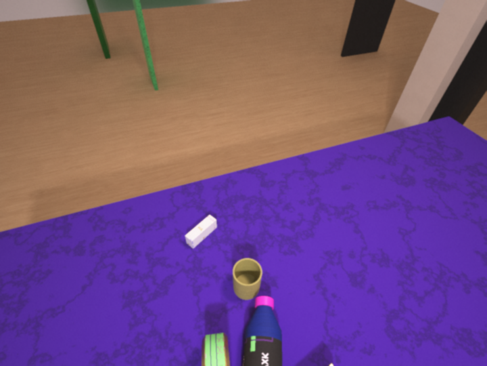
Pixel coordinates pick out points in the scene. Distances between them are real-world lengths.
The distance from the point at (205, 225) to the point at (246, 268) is 12.2 cm.
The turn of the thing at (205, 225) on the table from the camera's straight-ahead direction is 39°.
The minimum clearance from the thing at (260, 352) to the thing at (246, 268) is 1.2 cm.
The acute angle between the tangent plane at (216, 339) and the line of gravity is 48°.
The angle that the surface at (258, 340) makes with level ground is 18°.
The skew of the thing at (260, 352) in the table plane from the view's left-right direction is 86°.
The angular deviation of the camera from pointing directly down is 44°.
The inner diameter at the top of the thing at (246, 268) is 4.3 cm.
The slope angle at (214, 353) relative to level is 13°.
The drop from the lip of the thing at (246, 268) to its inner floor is 5.2 cm.
